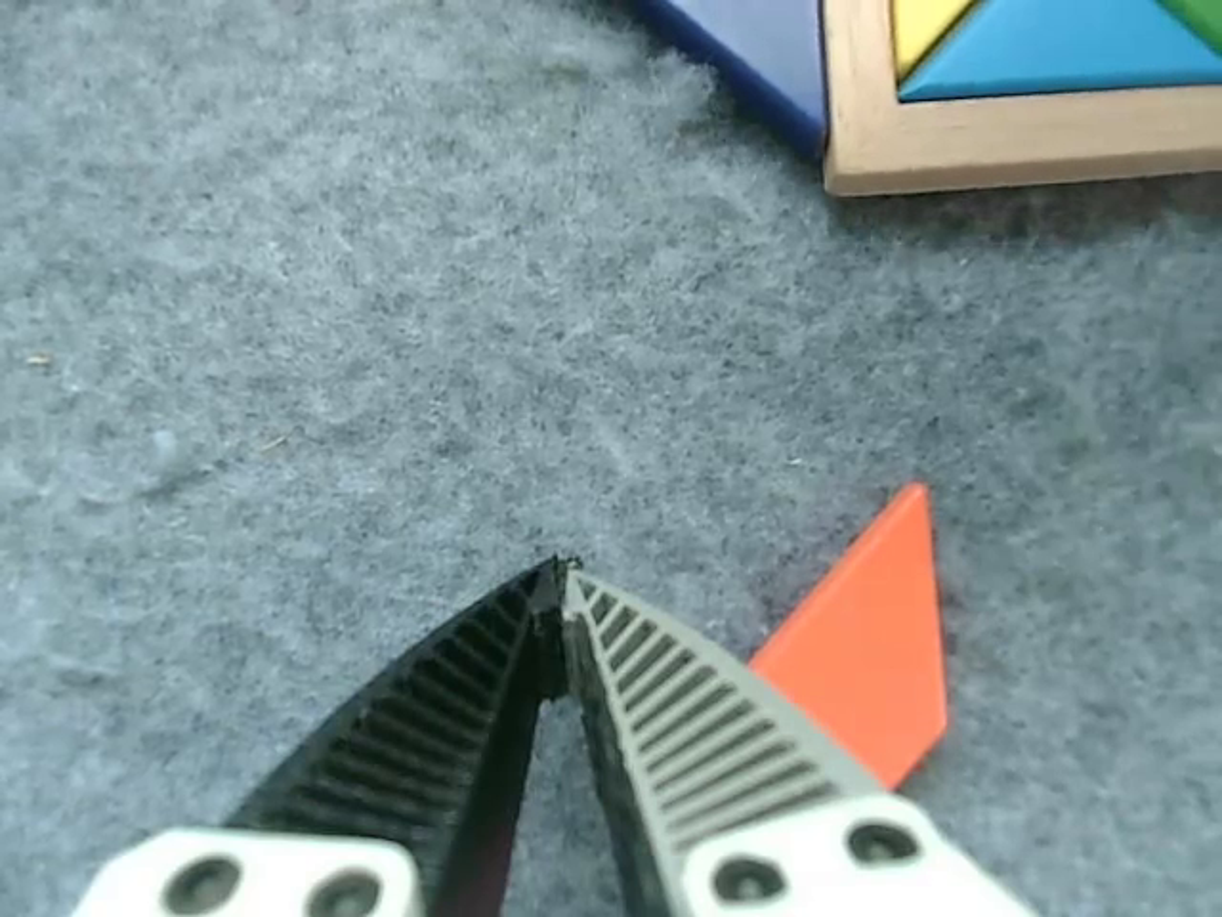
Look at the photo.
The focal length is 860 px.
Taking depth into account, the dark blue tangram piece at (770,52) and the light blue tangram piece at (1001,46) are 3.3 cm apart.
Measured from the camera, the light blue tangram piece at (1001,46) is 12.4 cm away.
